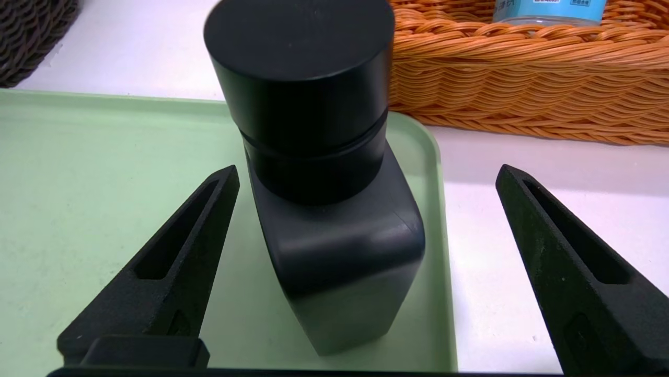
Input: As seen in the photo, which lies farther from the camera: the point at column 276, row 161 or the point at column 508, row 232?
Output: point at column 508, row 232
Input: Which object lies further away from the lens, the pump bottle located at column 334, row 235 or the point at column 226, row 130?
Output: point at column 226, row 130
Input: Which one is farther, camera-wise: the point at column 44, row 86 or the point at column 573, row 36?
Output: point at column 44, row 86
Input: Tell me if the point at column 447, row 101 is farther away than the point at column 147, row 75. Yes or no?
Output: No.
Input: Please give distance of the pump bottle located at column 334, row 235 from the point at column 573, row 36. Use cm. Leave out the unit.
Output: 13.9
